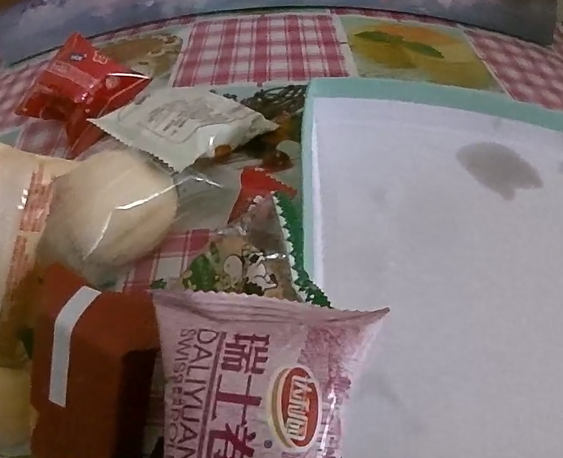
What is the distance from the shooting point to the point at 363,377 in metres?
0.148

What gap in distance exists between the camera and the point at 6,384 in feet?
0.420

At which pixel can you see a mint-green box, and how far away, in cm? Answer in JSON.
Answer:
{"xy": [462, 97], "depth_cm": 21.8}

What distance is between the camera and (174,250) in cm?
19.1

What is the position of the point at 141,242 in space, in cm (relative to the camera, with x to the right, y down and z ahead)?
(-6.2, 0.5, 17.5)

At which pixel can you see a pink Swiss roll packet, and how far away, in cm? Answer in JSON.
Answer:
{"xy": [260, 404], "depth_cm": 8.0}

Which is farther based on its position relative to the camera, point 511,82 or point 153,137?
point 511,82

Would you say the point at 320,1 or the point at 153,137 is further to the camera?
the point at 320,1

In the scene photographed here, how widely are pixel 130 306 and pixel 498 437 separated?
15.2cm

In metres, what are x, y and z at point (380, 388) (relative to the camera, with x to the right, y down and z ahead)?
(0.040, 0.060, 0.145)

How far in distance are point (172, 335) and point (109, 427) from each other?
51 mm

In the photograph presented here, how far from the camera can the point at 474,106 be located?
22.1 cm

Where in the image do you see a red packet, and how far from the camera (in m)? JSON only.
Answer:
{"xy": [76, 82], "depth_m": 0.224}

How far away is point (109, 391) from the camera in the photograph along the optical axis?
112mm

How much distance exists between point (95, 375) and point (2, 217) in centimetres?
7.1

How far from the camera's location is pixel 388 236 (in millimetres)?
187

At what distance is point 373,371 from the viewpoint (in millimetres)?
150

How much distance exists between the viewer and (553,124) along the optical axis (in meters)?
0.218

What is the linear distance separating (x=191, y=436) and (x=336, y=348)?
0.126 ft

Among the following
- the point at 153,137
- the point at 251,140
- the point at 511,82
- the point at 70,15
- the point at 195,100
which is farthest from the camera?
the point at 70,15

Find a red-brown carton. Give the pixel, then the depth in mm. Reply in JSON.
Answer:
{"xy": [82, 378], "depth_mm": 114}
